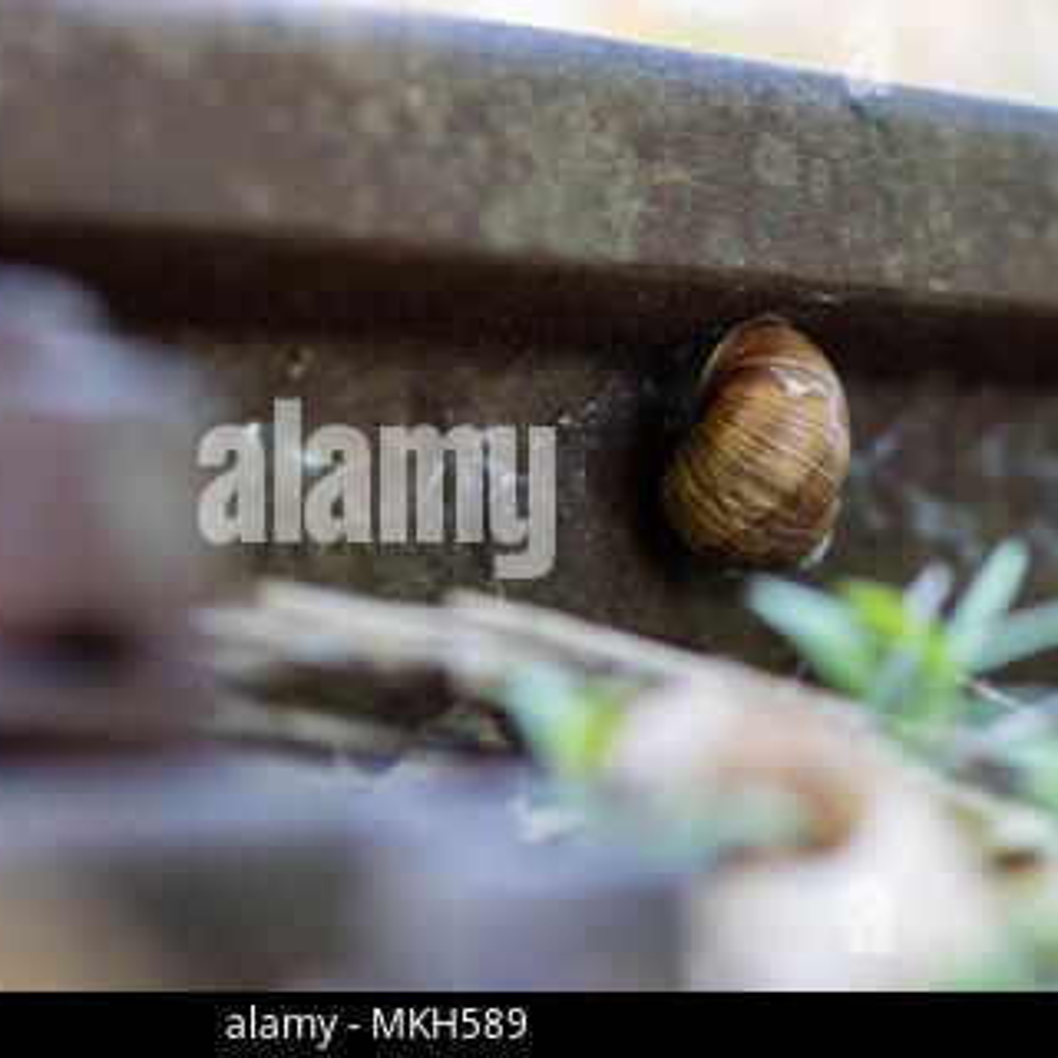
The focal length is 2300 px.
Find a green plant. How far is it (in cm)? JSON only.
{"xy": [924, 639], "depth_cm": 28.9}
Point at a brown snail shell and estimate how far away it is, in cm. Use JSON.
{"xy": [762, 451], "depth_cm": 34.7}
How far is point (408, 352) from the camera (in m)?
0.32
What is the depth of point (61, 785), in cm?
20.2
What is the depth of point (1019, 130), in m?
0.36
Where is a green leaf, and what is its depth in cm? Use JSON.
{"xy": [1039, 629], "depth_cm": 38.3}
